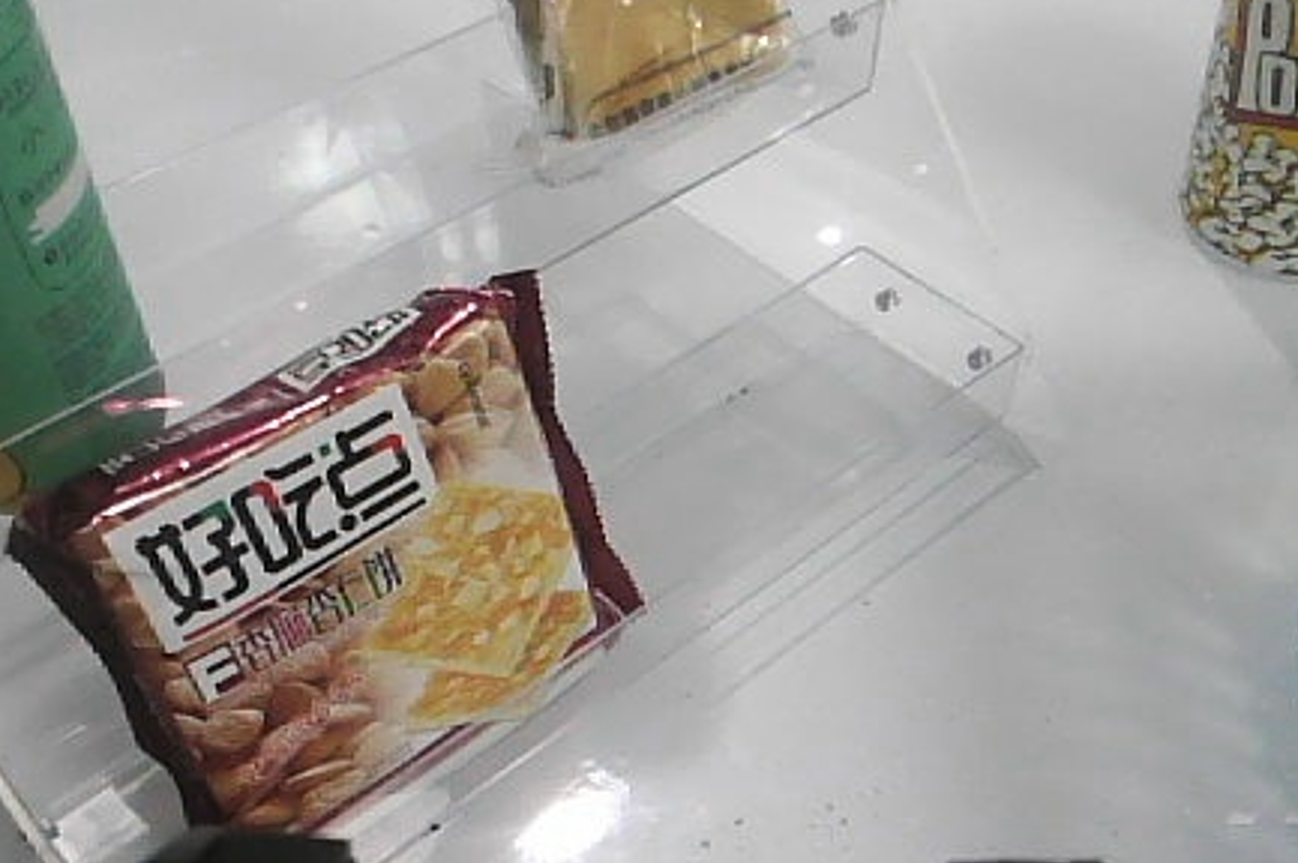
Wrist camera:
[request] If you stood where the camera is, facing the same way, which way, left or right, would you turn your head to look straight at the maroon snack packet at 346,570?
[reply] left
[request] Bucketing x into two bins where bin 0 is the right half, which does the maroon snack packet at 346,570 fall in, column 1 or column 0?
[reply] column 1
